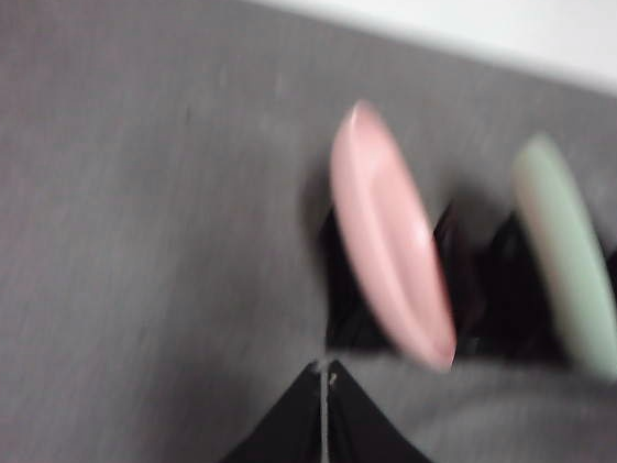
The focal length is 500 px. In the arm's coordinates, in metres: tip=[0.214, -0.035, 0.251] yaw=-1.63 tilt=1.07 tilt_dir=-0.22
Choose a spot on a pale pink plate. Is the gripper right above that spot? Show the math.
Pale pink plate: at (403, 234)
Where the gripper would land: below the picture
Gap right in the picture: about 0.092 m
Gap up in the picture: about 0.180 m
Picture right, in the arm's axes = (cos(yaw), sin(yaw)) = (cos(-1.63), sin(-1.63)) = (-0.059, -0.998)
Picture up, in the arm's axes = (-sin(yaw), cos(yaw)) = (0.998, -0.059)
Move = gap right * picture right + gap up * picture up = 0.092 * (-0.059, -0.998) + 0.180 * (0.998, -0.059) = (0.174, -0.102) m
Target = tip + move = (0.214, -0.035) + (0.174, -0.102) = (0.388, -0.137) m
Length of the move = sqrt(0.174^2 + (-0.102)^2) = 0.202 m
Lined up (within 0.02 m)? 0.202 >= 0.02, so no
